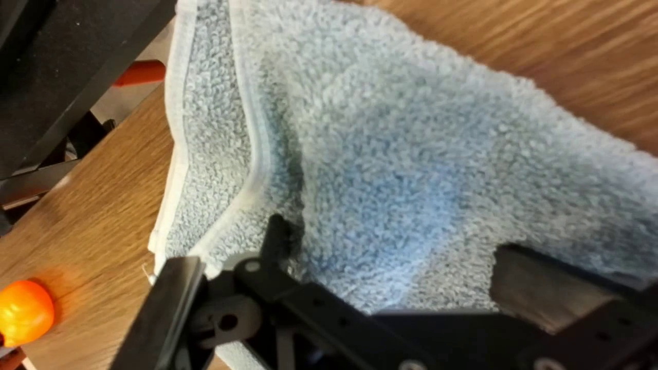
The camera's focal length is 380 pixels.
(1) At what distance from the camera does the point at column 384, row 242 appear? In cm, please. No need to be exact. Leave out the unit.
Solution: 14
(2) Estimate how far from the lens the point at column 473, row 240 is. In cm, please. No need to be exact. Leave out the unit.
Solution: 14
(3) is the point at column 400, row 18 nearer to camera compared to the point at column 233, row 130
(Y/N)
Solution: Y
